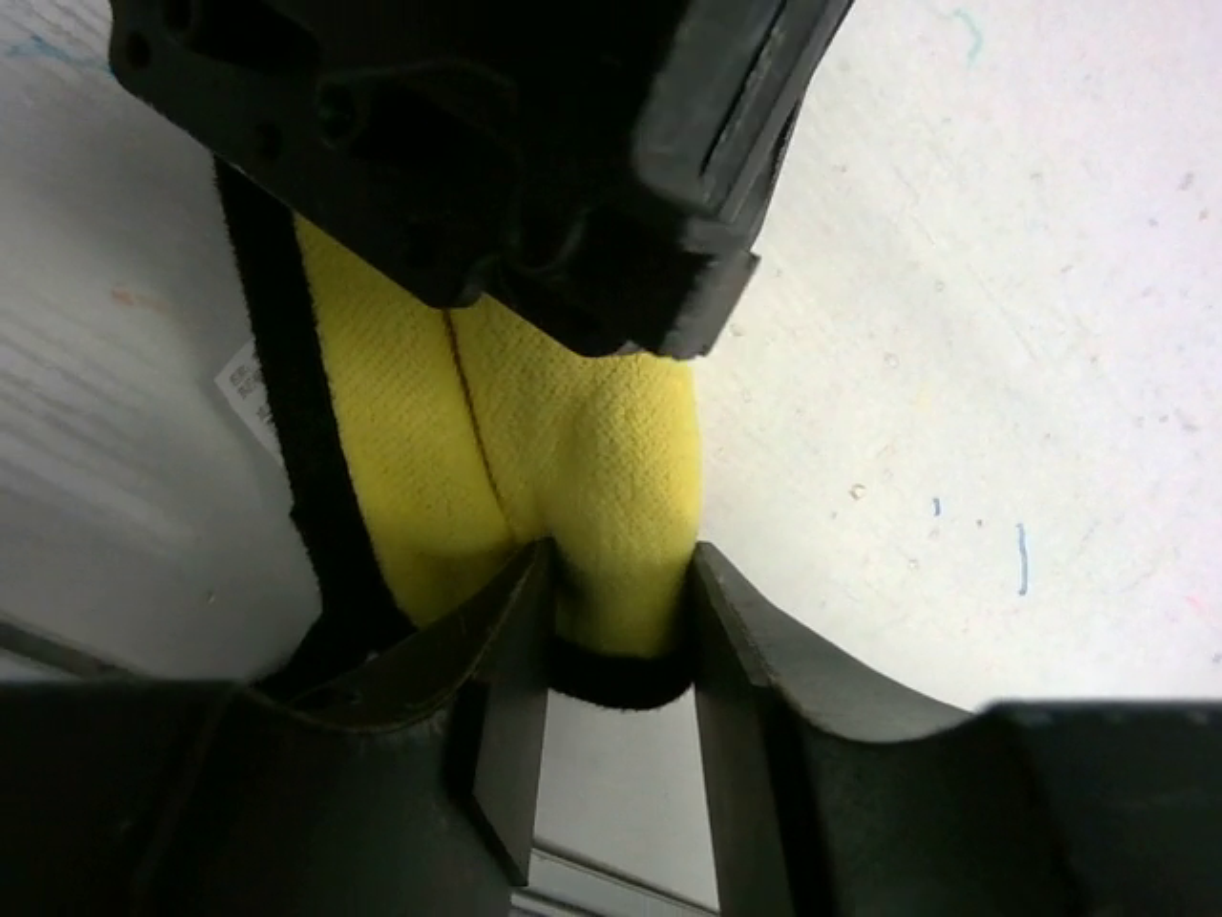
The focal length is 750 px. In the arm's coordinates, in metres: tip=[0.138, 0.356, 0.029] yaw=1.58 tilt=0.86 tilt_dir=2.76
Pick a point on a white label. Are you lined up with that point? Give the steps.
White label: at (239, 381)
Where the gripper would land, going straight down: (619, 560)
Offset right in the image ≈ -0.067 m
Offset up in the image ≈ 0.036 m
Image right, in the arm's axes = (cos(yaw), sin(yaw)) = (cos(1.58), sin(1.58)) = (-0.009, 1.000)
Image up, in the arm's axes = (-sin(yaw), cos(yaw)) = (-1.000, -0.009)
Move = offset right · image right + offset up · image up = -0.067 · (-0.009, 1.000) + 0.036 · (-1.000, -0.009) = (-0.035, -0.067) m
New position = tip + move = (0.138, 0.356) + (-0.035, -0.067) = (0.103, 0.289) m
Length of the move = √((-0.035)² + (-0.067)²) = 0.076 m
Lined up (within 0.02 m)? 0.076 ≥ 0.02, so no
